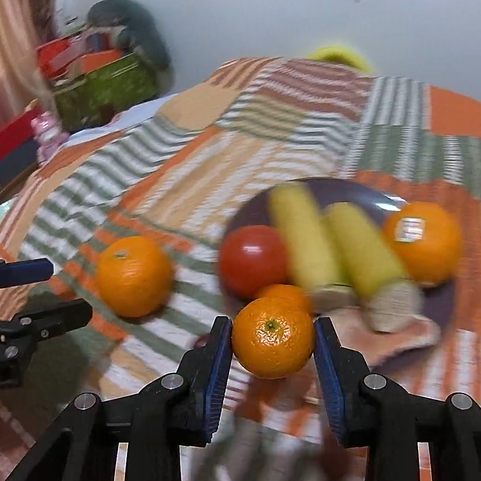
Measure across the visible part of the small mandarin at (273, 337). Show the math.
Real size ~ 3.2 cm
Edge pixels: (273, 297), (273, 378)
Size in the image = 378 - 297 = 81 px
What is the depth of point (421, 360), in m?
0.178
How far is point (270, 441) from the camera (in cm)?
14.9
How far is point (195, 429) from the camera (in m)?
0.061
